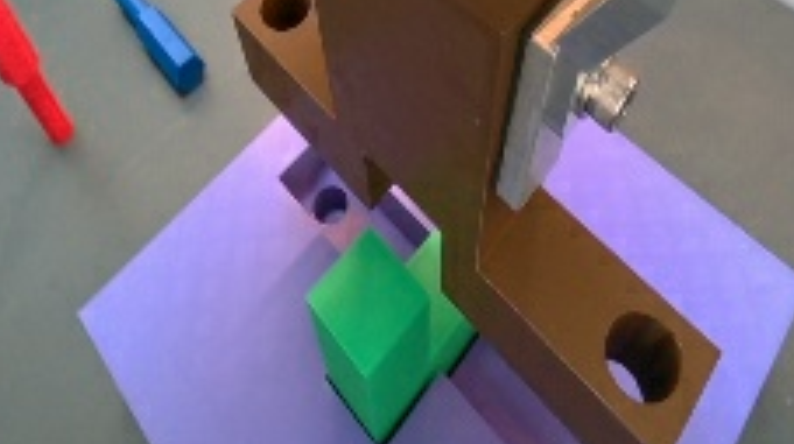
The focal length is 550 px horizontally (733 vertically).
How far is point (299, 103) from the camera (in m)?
0.215
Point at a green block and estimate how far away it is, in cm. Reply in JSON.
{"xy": [372, 319], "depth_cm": 17.9}
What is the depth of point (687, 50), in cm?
36.8
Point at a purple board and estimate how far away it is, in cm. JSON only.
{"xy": [208, 337], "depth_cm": 23.7}
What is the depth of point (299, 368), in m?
0.230
